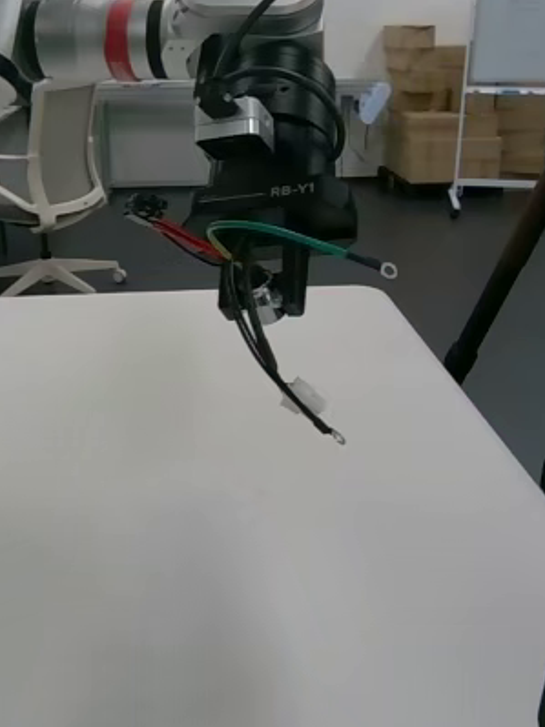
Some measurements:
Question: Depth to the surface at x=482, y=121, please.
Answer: Close to 4.71m.

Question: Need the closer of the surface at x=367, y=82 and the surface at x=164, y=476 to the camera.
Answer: The surface at x=164, y=476 is closer.

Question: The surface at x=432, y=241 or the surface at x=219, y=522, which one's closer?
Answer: The closer one is the surface at x=219, y=522.

